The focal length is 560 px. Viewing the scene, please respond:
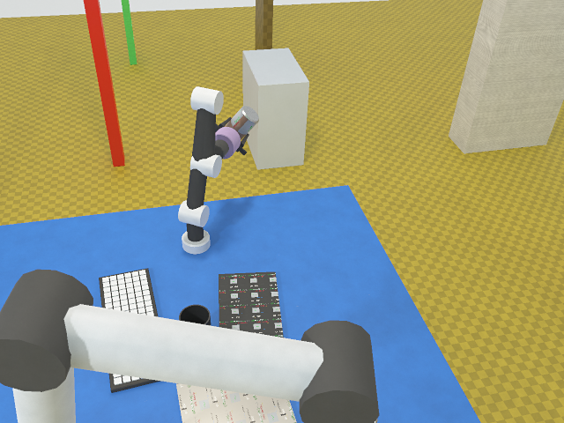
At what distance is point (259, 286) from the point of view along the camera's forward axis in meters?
1.487

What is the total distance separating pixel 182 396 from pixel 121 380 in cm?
14.4

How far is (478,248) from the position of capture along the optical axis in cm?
274.9

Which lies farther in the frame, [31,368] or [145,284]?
[145,284]

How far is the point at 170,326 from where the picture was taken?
26.24 inches

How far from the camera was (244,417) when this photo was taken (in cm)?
119.2

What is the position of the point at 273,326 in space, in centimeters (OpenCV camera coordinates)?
(-2.1, 28.2, 138.5)

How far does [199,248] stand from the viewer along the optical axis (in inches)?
62.13

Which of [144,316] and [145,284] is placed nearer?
[144,316]

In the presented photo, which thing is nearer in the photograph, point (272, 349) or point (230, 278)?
point (272, 349)

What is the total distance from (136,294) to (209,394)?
355 millimetres

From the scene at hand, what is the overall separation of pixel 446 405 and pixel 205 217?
0.769 meters

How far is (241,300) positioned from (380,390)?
1.345ft

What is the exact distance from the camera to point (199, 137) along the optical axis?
1462 millimetres

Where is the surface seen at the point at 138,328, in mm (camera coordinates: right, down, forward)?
(-166, 135, 653)

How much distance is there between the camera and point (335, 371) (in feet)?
2.187

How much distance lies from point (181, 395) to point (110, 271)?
45.5 cm

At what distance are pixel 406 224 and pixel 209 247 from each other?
151.5 cm

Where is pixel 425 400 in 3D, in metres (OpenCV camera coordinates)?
(0.318, 0.420, 1.254)

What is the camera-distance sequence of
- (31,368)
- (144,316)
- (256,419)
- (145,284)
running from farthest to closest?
1. (145,284)
2. (256,419)
3. (144,316)
4. (31,368)

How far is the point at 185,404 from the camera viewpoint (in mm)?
1209

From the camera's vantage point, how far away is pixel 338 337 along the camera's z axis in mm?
706

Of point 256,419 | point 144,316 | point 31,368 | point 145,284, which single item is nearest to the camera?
point 31,368
